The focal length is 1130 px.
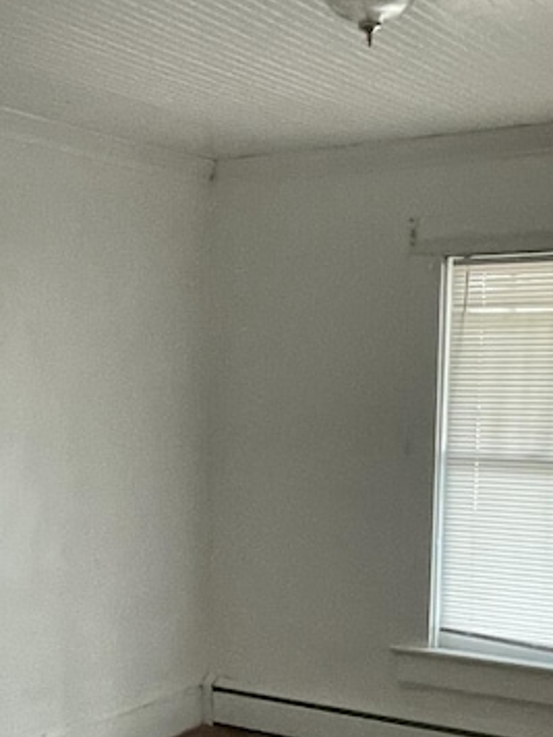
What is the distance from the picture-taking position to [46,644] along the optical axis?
434 centimetres

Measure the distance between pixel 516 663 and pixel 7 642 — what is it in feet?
6.52

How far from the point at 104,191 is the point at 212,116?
58 centimetres

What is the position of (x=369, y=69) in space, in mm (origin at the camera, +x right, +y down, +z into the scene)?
(290, -909, 3678)

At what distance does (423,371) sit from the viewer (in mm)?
4663

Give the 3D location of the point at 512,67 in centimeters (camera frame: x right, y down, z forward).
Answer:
(72, -90, 360)

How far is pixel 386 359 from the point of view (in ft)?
15.6

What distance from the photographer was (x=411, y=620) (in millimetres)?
4662

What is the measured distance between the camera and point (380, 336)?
476cm

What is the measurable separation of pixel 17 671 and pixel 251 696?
4.18 feet

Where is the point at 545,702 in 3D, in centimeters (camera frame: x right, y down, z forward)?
(107, 132, 433)

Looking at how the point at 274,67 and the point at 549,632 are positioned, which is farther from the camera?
the point at 549,632

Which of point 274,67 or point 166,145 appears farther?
point 166,145

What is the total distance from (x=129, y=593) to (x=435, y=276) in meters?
1.83

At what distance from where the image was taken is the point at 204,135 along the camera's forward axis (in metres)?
4.69

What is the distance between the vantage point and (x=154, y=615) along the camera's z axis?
4.90 meters

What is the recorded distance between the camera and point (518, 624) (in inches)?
176

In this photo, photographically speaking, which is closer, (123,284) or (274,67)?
(274,67)

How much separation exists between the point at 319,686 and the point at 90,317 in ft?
6.15

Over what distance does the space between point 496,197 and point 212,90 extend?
1.25 metres

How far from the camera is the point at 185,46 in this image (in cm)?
341
